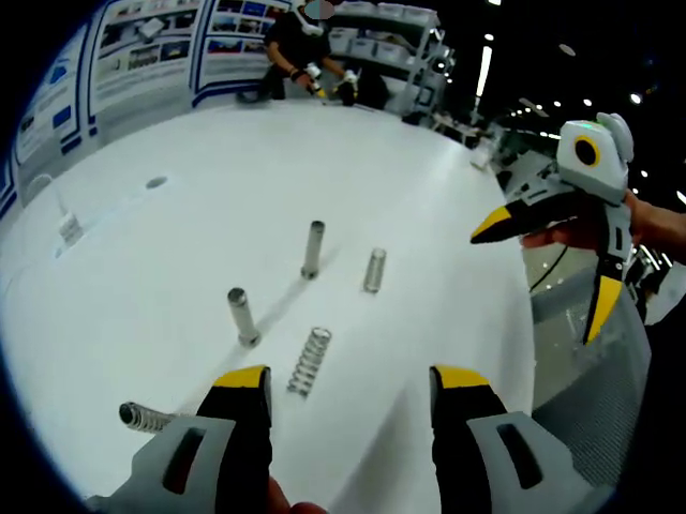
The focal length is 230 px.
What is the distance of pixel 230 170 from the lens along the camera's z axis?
31.5cm

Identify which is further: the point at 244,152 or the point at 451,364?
the point at 244,152

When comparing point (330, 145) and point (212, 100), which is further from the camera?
point (212, 100)

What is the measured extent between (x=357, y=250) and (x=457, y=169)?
623 mm

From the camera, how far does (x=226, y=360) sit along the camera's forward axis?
0.136 metres

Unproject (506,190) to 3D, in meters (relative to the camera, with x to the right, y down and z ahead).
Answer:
(0.817, -0.370, 0.911)

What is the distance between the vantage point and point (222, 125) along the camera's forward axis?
1.627ft

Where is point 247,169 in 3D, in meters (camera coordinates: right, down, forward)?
(-0.163, -0.152, 0.326)

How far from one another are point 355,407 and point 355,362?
36 millimetres

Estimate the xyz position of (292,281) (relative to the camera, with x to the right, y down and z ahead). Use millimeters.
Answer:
(-49, 17, 200)

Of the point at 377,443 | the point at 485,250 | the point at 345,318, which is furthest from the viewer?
the point at 485,250

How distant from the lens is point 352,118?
84.6 cm

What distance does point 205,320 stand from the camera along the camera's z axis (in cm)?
15.1

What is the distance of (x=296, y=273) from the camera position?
20.7 cm

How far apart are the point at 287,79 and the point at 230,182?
118.8 centimetres

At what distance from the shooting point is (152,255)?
0.173 metres

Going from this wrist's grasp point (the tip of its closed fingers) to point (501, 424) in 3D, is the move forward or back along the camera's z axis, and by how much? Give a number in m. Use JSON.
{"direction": "back", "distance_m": 0.067}

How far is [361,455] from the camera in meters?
0.110

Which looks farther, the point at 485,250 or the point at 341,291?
the point at 485,250

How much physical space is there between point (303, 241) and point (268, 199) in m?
0.092

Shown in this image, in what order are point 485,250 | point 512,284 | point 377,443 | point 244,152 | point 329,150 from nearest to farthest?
point 377,443 < point 512,284 < point 485,250 < point 244,152 < point 329,150

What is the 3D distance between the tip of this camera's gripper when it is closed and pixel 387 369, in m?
0.059

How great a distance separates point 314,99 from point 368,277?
1.495 metres

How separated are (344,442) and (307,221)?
0.752ft

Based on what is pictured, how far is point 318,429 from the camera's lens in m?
0.119

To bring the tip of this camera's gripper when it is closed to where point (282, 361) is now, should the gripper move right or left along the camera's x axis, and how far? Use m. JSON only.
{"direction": "left", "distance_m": 0.050}

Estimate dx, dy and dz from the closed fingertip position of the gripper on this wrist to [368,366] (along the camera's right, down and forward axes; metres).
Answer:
(0.013, 0.021, 0.045)
